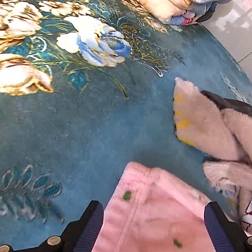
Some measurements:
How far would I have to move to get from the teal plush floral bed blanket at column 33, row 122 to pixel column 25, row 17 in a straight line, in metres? around 0.243 metres
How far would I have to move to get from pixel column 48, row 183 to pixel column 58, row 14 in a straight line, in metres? around 0.343 metres
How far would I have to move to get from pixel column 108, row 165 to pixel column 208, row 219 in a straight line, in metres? around 0.142 metres
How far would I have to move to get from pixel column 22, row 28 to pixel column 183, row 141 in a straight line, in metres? around 0.354 metres
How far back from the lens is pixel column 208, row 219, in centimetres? around 9.3 centimetres
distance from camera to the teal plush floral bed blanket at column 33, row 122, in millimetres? around 199 millimetres
